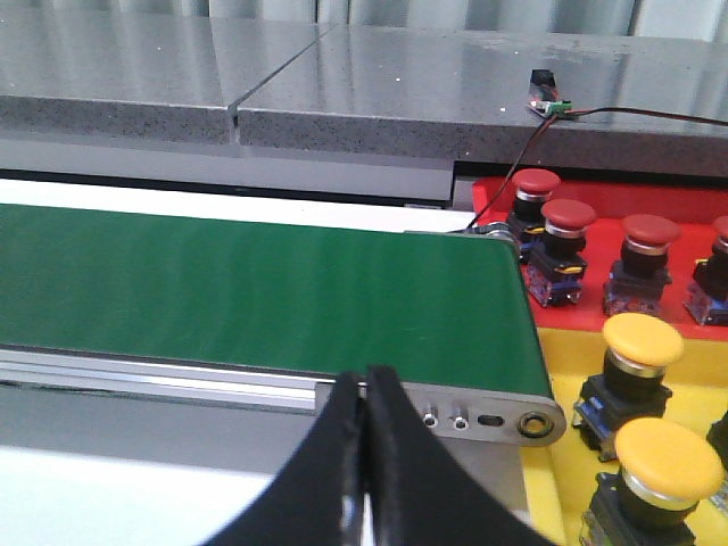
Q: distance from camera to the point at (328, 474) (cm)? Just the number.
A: 7.5
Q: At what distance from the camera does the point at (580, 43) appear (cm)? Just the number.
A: 93.3
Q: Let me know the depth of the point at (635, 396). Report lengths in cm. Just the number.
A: 28.7
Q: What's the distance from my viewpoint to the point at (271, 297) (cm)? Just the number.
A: 31.8
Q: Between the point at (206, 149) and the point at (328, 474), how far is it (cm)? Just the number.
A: 54.8
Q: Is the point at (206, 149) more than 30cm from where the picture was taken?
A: Yes.
